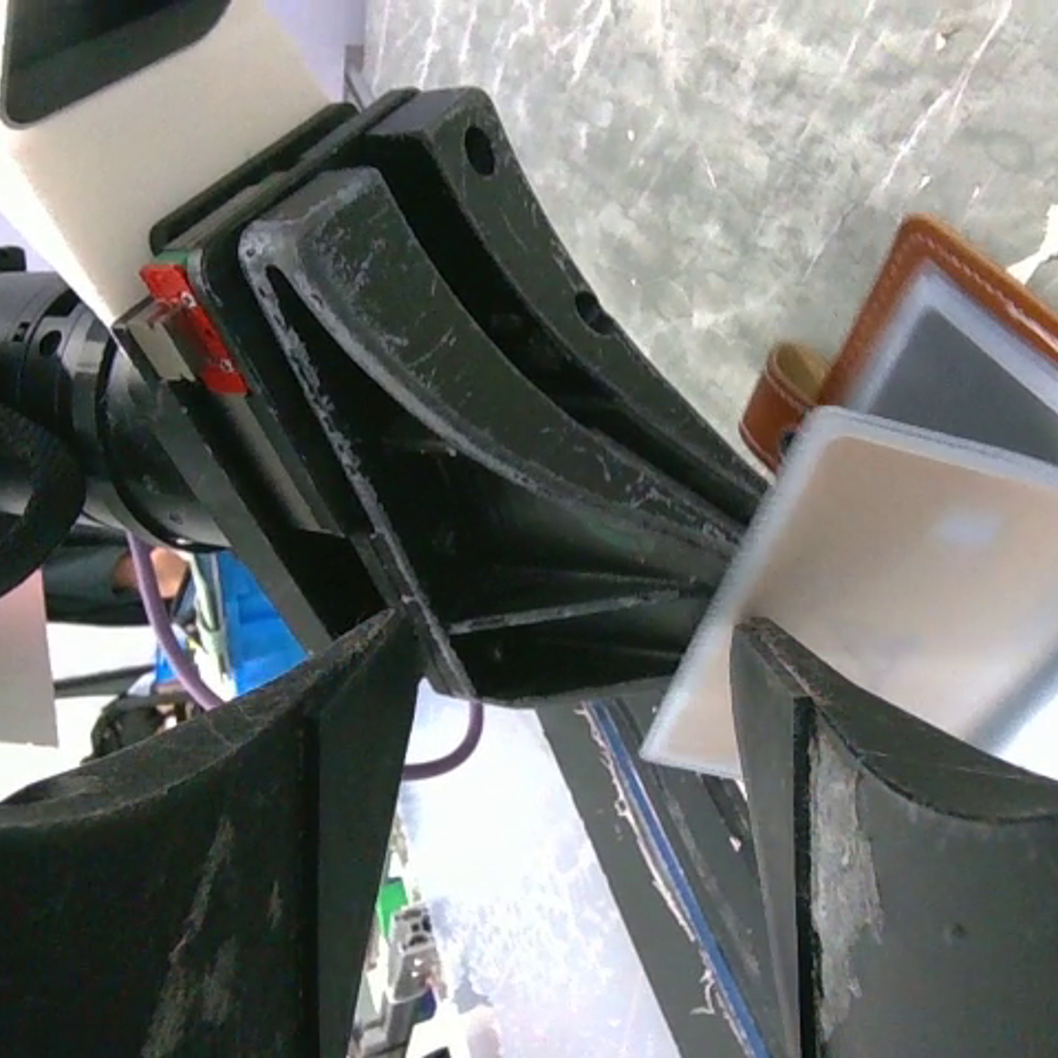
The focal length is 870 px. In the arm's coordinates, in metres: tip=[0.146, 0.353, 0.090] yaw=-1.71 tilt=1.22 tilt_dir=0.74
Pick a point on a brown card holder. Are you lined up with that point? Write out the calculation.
Brown card holder: pixel (799, 380)
Spot straight below the gripper: (630, 614)
Offset right in the picture ≈ -0.035 m, after correcting for the viewing angle (in raw pixels, the point is right of the landing spot)
Offset up in the picture ≈ 0.036 m
Picture right, in the arm's axes = (cos(yaw), sin(yaw)) = (cos(-1.71), sin(-1.71)) = (-0.139, -0.990)
Picture up, in the arm's axes = (-sin(yaw), cos(yaw)) = (0.990, -0.139)
Move = offset right * picture right + offset up * picture up = -0.035 * (-0.139, -0.990) + 0.036 * (0.990, -0.139) = (0.041, 0.030) m
New position = tip + move = (0.146, 0.353) + (0.041, 0.030) = (0.187, 0.383) m
Distance to move = sqrt(0.041^2 + 0.030^2) = 0.051 m
Lined up (within 0.02 m)? 0.051 >= 0.02, so no
